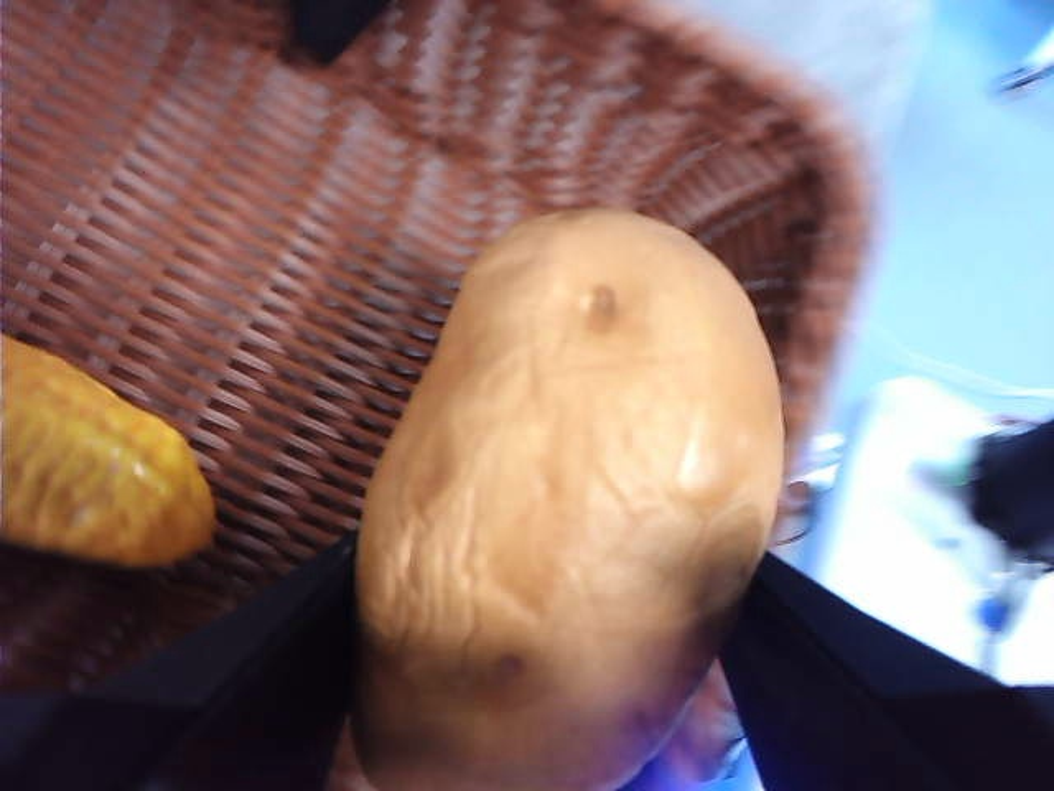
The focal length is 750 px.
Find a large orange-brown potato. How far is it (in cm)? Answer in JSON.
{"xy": [577, 495], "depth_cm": 8.3}
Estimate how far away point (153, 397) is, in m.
0.207
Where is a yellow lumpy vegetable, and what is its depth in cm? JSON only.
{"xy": [91, 478], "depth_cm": 19.3}
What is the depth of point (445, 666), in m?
0.087
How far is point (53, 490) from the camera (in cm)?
19.1
